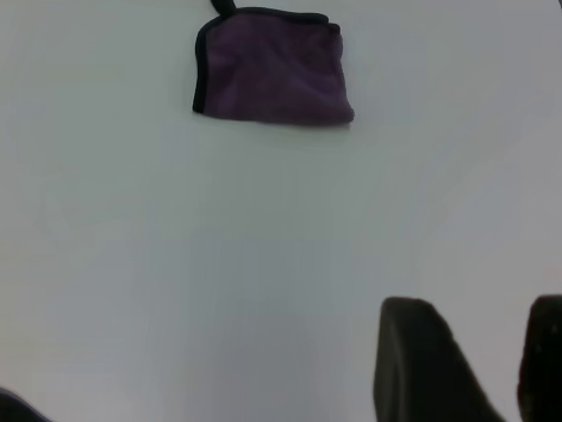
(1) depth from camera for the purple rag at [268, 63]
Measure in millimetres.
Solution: 586
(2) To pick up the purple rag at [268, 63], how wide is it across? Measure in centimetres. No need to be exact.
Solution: 12
